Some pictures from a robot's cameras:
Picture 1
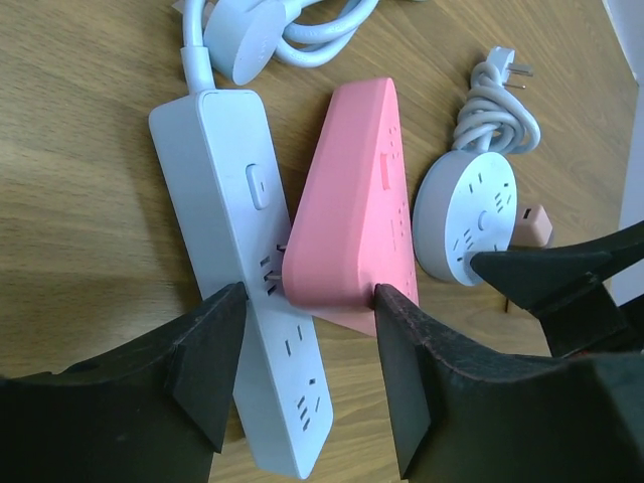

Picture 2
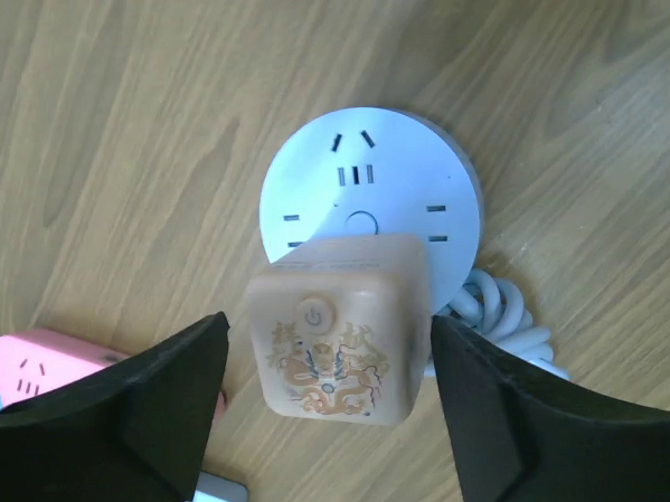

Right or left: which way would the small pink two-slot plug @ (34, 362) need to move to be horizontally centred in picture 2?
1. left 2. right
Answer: 2
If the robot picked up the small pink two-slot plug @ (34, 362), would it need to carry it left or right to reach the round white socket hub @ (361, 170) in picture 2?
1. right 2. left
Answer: 1
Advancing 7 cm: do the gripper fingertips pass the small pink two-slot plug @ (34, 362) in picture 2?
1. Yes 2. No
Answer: 1
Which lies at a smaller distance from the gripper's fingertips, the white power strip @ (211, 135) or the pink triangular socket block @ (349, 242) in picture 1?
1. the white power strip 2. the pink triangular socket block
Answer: 2
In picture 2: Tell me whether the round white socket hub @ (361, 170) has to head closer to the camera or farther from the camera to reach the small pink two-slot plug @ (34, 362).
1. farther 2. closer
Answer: 1
